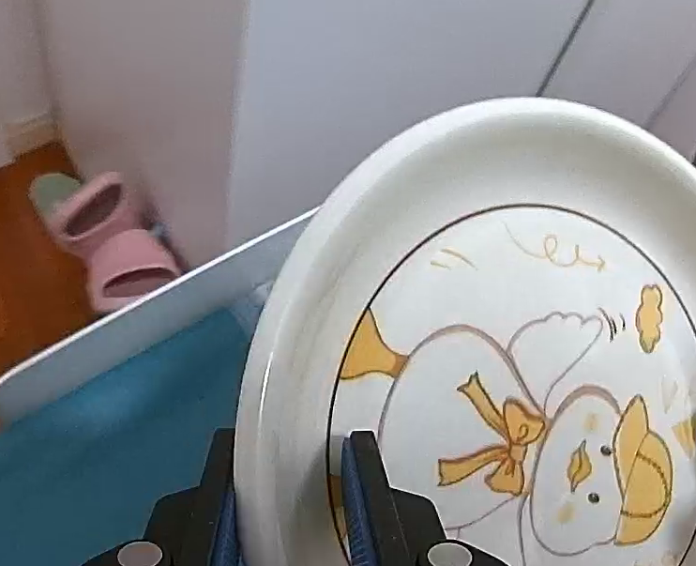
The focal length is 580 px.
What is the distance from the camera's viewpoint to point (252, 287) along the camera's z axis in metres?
0.29

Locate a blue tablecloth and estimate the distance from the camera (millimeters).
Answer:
[71, 479], 224 millimeters

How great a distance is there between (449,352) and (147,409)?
6.46 inches

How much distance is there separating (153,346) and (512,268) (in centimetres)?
18.3

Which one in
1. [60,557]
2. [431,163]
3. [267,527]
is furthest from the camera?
[60,557]

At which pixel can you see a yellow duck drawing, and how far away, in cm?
(522, 404), 14.6 cm

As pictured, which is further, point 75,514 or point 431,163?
point 75,514

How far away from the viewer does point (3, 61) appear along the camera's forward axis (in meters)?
0.89

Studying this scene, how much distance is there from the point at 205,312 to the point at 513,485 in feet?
0.59

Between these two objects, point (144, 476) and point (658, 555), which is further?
point (144, 476)

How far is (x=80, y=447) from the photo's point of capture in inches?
9.14

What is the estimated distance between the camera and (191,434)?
250 mm

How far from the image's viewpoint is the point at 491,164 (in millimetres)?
143

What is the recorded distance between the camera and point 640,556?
0.14 metres

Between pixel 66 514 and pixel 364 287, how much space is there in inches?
7.01

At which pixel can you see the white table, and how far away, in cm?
[146,319], 24.2 cm

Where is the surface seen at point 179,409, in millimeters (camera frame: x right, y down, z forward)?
(-78, 58, 255)

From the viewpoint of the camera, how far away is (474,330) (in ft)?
0.48

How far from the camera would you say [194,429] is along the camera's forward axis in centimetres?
25.2

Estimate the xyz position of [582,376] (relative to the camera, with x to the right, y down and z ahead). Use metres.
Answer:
(0.066, 0.025, 0.151)
